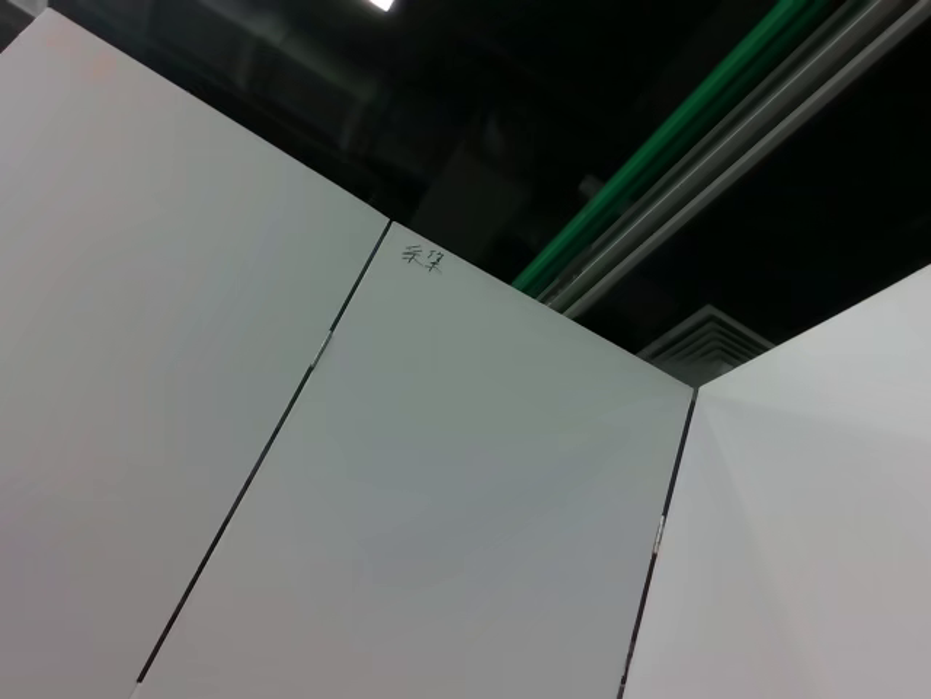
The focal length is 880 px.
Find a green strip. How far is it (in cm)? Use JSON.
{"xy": [592, 224], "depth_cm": 251.6}
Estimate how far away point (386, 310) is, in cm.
90.9
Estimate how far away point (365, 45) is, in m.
2.50
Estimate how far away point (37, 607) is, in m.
0.68
